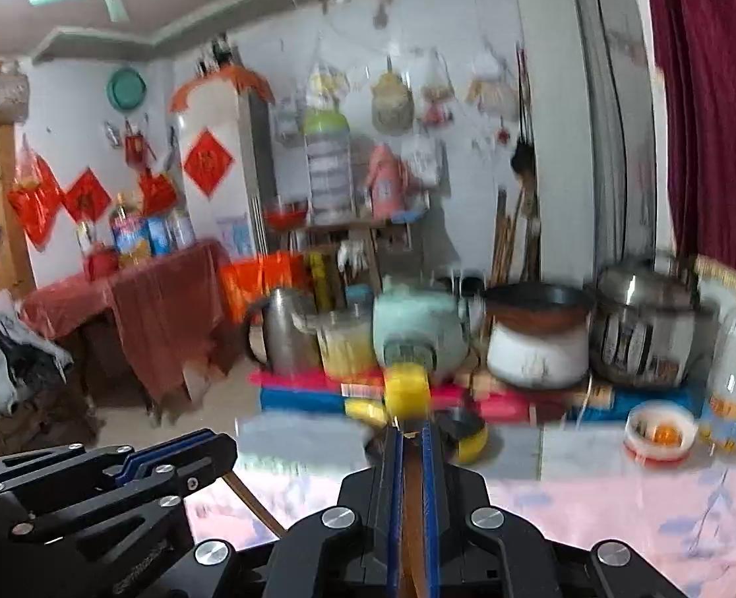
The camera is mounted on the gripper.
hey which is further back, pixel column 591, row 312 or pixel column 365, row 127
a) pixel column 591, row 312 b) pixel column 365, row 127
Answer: b) pixel column 365, row 127
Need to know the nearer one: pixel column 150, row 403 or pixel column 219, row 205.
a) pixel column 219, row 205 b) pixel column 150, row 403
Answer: b) pixel column 150, row 403
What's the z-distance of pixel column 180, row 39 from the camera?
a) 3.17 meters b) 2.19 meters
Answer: b) 2.19 meters
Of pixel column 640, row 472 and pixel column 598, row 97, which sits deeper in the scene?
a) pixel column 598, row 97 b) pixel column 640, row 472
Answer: a) pixel column 598, row 97
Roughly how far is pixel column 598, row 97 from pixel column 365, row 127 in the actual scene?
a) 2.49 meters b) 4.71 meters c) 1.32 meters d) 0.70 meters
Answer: c) 1.32 meters
